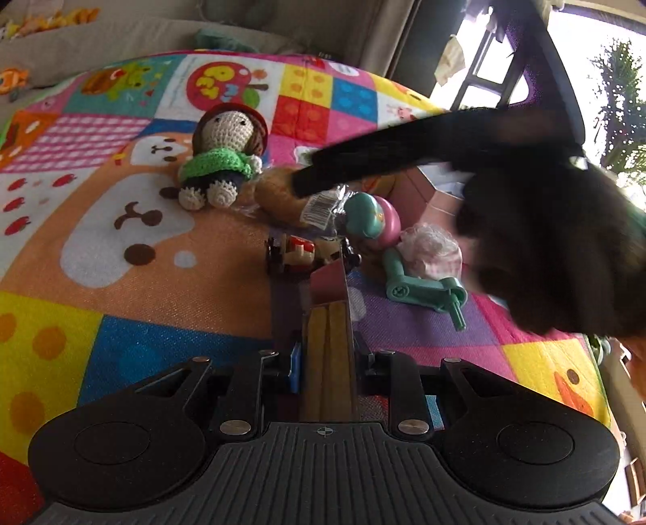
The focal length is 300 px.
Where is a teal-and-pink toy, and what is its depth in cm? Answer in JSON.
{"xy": [371, 217], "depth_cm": 23.7}
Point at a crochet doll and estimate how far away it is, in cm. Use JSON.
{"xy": [229, 137], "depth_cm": 25.5}
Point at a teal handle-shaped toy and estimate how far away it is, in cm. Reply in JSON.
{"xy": [445, 296], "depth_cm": 22.5}
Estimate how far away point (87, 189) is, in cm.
21.6
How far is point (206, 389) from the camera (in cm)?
8.1
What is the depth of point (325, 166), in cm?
14.7
